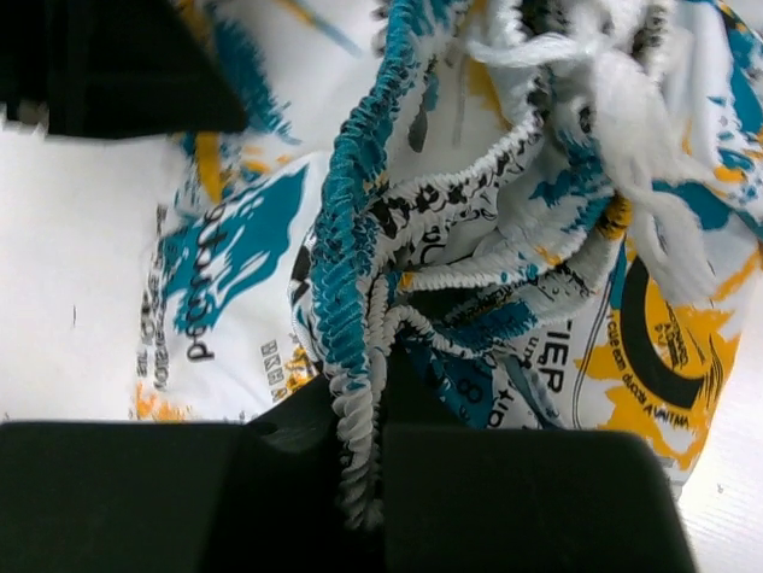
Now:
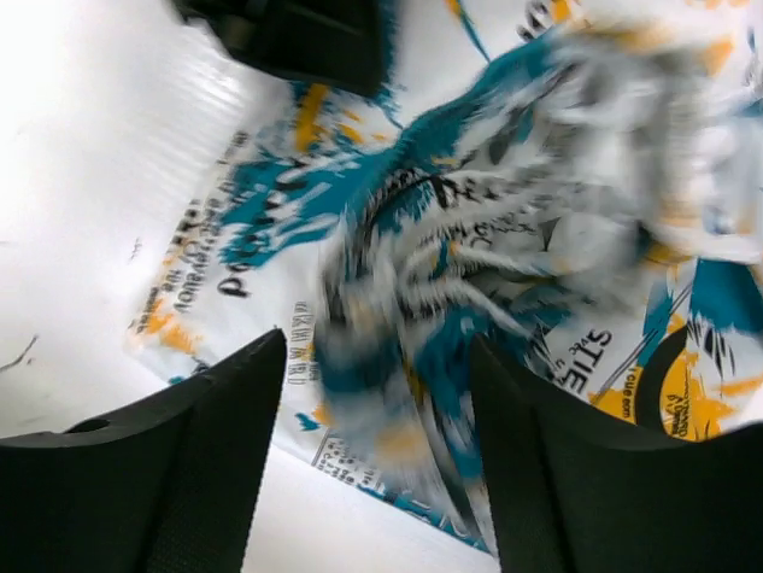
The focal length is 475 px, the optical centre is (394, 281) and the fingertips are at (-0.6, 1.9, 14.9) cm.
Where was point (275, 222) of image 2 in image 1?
[212, 279]
